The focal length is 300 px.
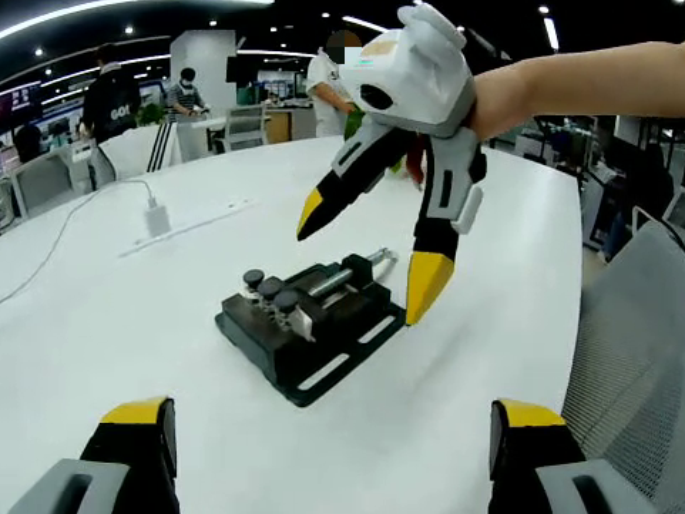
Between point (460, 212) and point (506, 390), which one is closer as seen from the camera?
point (460, 212)

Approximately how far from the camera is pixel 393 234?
476mm

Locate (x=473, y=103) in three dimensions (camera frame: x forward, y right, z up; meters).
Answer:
(0.180, 0.093, 0.110)

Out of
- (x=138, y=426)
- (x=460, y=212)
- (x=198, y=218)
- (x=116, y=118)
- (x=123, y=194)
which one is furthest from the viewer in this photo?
(x=116, y=118)

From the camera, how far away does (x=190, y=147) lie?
1.05 metres

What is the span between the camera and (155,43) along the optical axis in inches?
149.91

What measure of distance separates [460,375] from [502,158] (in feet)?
4.97

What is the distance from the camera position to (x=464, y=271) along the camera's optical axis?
0.39 m

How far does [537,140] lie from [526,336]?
5.07 metres

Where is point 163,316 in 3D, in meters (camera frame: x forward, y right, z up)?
(0.281, -0.194, -0.063)

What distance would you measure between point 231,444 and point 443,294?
0.28 metres

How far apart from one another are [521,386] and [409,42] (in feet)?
0.92

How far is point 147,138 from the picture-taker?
3.026 feet

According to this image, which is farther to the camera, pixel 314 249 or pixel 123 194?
pixel 123 194

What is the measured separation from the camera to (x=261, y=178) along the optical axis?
2.426 feet

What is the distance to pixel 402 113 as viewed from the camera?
181mm

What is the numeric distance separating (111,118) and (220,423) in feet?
8.18

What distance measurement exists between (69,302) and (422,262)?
43.4 cm

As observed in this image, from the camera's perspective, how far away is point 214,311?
11.69 inches

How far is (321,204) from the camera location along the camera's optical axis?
0.786ft

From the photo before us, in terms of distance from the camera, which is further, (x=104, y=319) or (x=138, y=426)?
(x=104, y=319)

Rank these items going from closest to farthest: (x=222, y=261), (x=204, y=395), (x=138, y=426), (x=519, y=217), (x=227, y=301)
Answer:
(x=138, y=426) < (x=204, y=395) < (x=227, y=301) < (x=222, y=261) < (x=519, y=217)

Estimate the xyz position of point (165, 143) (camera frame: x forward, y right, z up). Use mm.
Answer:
(973, -679, 458)
